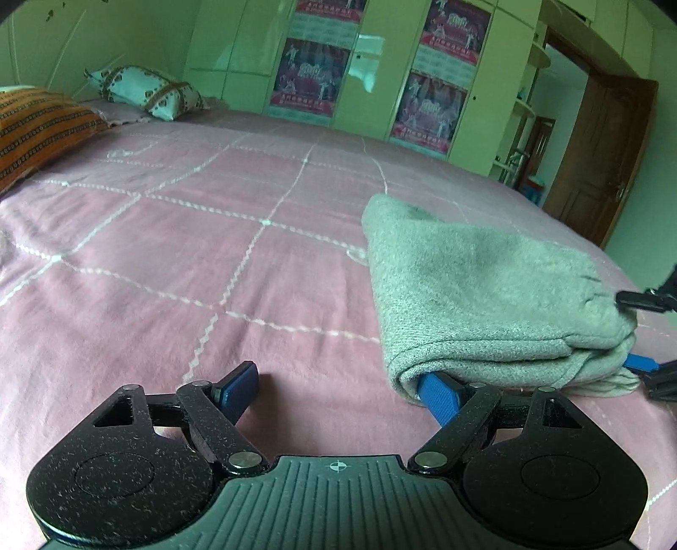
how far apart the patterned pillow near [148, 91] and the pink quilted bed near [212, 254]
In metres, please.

0.81 metres

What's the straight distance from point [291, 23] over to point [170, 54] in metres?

0.70 metres

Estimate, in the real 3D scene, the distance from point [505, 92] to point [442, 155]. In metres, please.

0.66 metres

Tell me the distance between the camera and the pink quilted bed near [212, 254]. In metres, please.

0.24 metres

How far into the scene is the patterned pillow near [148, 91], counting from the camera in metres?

0.65 metres

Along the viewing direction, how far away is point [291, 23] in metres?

1.32 metres

